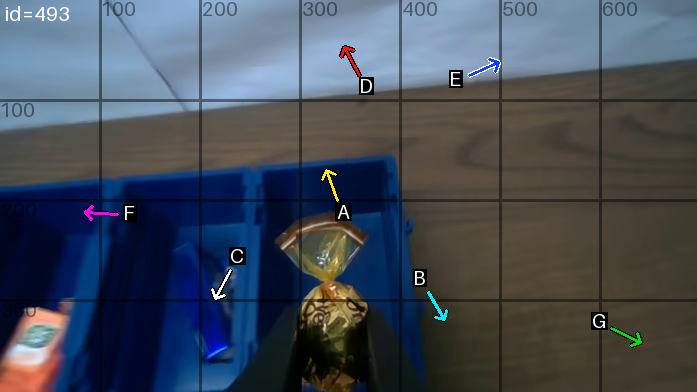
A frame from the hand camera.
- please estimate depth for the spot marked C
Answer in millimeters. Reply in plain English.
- Roughly 233 mm.
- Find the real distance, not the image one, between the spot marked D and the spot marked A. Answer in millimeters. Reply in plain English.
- 126 mm or so.
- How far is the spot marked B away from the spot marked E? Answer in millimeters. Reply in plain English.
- ~245 mm
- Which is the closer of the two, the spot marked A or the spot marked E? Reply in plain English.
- Should be the spot marked A.
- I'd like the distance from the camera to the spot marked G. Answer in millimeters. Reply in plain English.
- Maybe 263 mm.
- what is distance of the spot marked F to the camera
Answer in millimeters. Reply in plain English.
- 279 mm or so.
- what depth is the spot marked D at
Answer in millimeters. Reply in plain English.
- Looks like 309 mm.
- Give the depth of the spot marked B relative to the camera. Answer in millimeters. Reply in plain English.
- Roughly 276 mm from the viewpoint.
